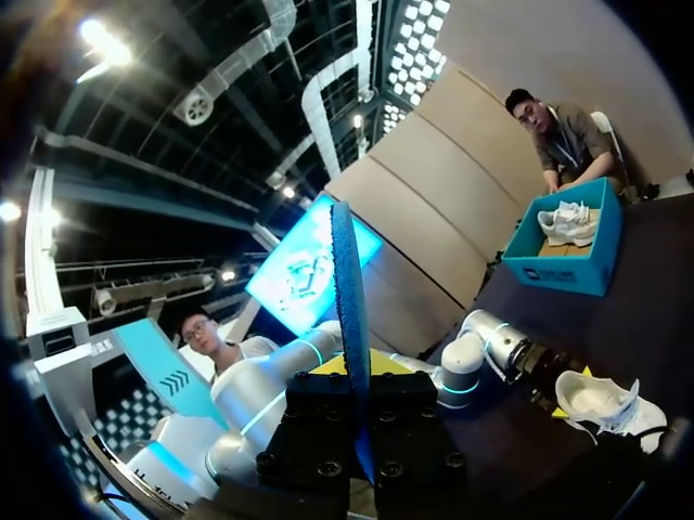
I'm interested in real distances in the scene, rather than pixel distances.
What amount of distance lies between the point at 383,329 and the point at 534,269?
1.78m

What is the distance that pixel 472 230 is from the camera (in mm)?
2202

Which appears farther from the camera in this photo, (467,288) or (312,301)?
(467,288)

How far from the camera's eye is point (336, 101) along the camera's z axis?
4876 millimetres

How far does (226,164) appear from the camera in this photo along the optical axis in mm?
4334

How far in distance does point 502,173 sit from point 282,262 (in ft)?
8.18

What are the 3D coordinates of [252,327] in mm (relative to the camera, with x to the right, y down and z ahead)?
(-1201, 667, 2219)

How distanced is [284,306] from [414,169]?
1.80 meters

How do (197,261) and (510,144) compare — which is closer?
(510,144)

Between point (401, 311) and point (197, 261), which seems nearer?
point (401, 311)

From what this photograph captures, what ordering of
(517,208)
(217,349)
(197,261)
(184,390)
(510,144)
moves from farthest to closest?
(197,261)
(517,208)
(510,144)
(184,390)
(217,349)

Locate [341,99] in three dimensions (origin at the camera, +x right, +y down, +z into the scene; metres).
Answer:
(-0.577, -4.482, 4.908)

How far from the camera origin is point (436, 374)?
51.4cm

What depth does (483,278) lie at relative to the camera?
85.91 inches

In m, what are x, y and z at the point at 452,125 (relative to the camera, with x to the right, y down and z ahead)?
(1.012, -1.589, 2.068)

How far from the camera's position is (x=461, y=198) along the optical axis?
2.18 metres

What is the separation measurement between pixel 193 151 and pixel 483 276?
5.52m

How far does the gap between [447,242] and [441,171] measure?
2.489ft

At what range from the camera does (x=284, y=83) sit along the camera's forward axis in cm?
358.1

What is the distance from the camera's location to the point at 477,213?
7.184 ft

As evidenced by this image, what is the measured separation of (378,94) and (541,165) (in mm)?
5995

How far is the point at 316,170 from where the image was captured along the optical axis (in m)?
6.60

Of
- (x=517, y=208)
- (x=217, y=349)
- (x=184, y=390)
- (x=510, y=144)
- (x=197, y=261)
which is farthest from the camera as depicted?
(x=197, y=261)
